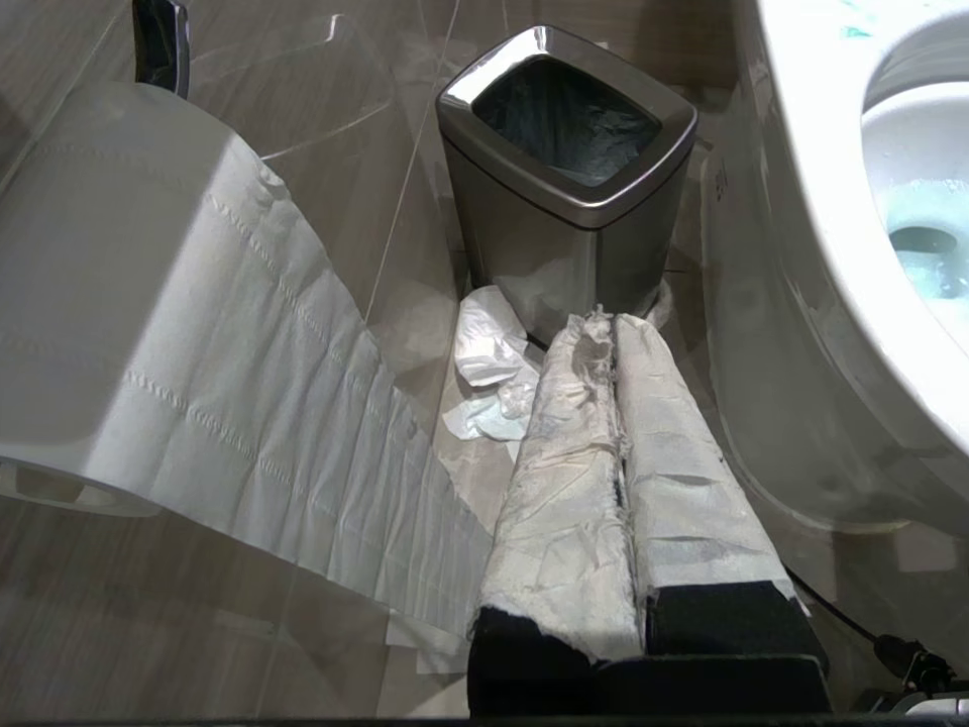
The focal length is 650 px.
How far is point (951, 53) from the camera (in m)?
0.50
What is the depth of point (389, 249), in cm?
59.8
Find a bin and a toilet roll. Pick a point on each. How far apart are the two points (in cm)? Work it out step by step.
Bin: pixel (566, 132), depth ≈ 72.7 cm
Toilet roll: pixel (140, 356), depth ≈ 15.2 cm
Offset across the image ≈ 29.0 cm
Depth offset = 72.7 - 15.2 = 57.5 cm
Straight-line distance = √(offset across the image² + depth offset²) = √(29.0² + 57.5²) = 64.4 cm
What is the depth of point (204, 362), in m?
0.17
